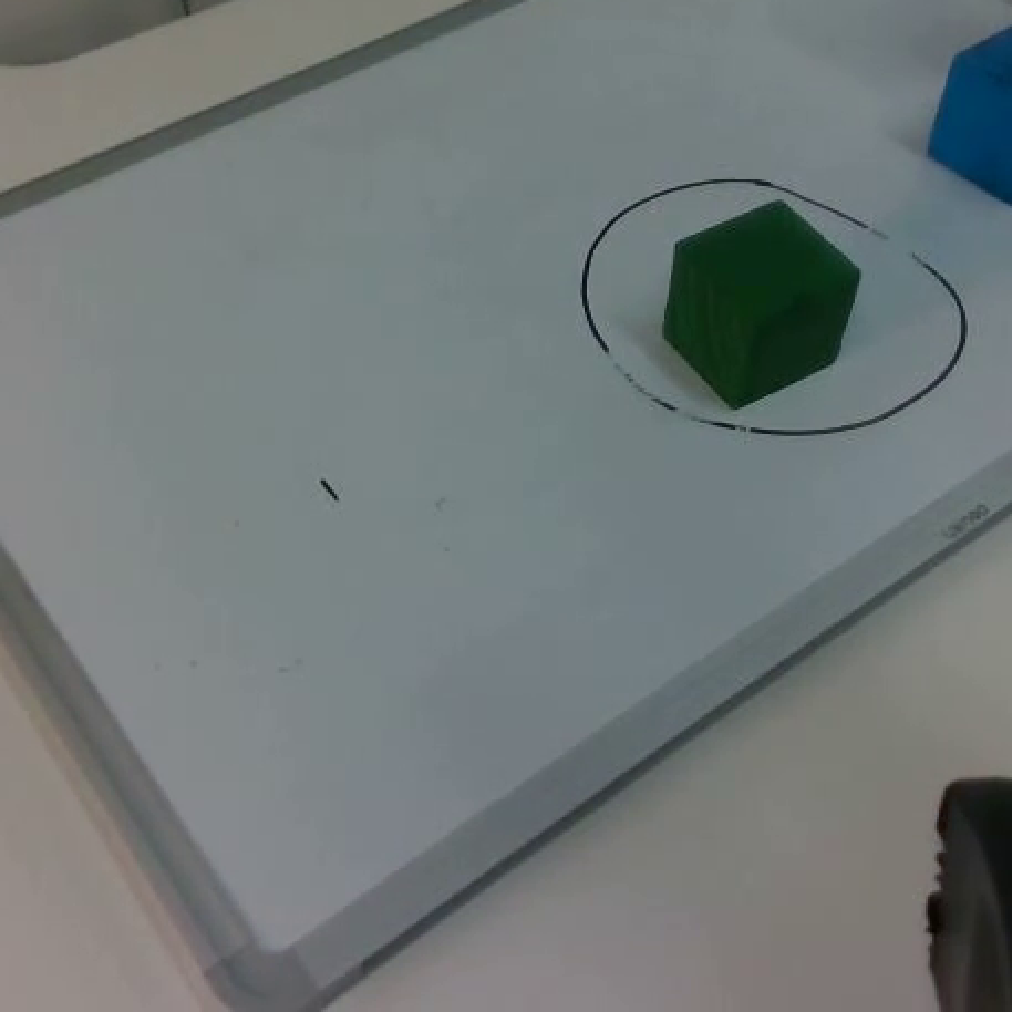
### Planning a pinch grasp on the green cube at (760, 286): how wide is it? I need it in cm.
7.2 centimetres

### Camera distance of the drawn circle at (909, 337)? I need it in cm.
54.3 centimetres

